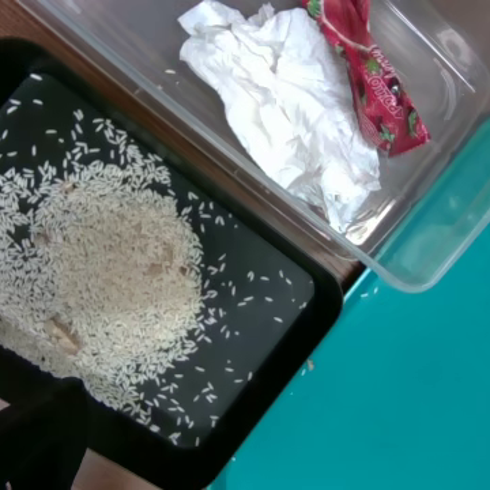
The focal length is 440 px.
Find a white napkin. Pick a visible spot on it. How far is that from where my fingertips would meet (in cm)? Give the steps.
Where the fingertips would meet: at (299, 402), depth ≈ 9.5 cm
White napkin: at (264, 60), depth ≈ 28.5 cm
Ahead = object depth - fingertip depth = 28.5 - 9.5 = 19.0 cm
Right of the fingertips ≈ -2.5 cm
Down from the fingertips ≈ -15.4 cm
Distance = sqrt(ahead^2 + right^2 + down^2) = sqrt(19.0^2 + (-2.5)^2 + (-15.4)^2) = 24.6 cm
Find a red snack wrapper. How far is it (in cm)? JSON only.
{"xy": [394, 129], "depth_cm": 29.1}
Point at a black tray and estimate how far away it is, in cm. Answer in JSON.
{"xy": [180, 467], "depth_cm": 33.0}
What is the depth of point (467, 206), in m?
0.269
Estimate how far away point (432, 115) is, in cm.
34.4
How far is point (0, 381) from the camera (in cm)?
29.6
